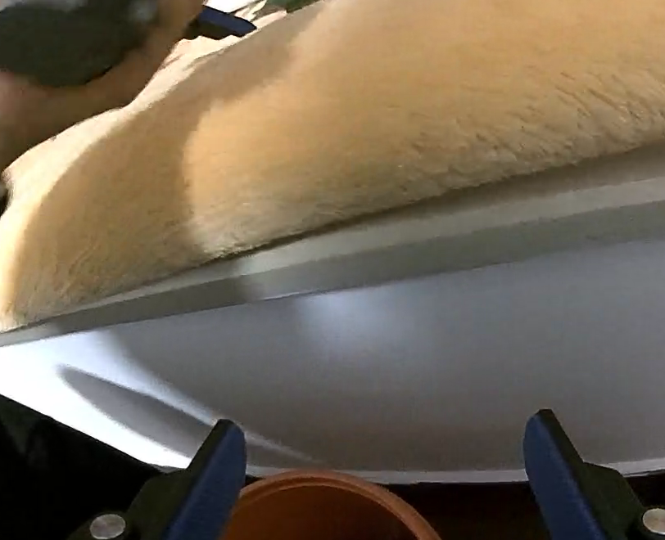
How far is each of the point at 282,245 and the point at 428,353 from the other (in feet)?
0.416

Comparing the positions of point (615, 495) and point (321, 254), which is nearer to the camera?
point (615, 495)

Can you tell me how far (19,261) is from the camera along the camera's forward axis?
10.33 inches

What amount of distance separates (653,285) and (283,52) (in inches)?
7.30

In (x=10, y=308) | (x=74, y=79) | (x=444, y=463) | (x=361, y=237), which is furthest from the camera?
(x=444, y=463)

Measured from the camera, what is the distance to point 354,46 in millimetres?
157

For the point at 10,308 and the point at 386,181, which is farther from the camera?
the point at 10,308

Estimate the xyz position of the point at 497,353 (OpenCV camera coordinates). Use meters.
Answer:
(0.092, 0.047, 0.269)

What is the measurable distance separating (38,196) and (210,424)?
0.297 m

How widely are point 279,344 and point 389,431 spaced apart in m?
0.143

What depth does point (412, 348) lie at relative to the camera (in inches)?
11.10

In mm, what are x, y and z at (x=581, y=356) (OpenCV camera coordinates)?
(139, 48, 255)

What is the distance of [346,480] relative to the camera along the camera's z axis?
1.064 ft

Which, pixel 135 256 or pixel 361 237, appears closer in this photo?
pixel 361 237

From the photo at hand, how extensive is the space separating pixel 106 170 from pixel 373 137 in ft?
0.449

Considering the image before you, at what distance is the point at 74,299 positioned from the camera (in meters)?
0.247

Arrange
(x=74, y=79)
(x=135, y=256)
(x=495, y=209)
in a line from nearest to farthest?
(x=74, y=79), (x=495, y=209), (x=135, y=256)

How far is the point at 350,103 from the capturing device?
150 mm

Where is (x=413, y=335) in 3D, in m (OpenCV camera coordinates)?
(0.044, 0.035, 0.270)

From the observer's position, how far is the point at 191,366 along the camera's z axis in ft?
1.235

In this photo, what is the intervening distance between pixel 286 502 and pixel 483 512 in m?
0.215

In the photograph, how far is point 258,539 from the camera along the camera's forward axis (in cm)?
38.5

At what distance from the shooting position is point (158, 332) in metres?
0.339
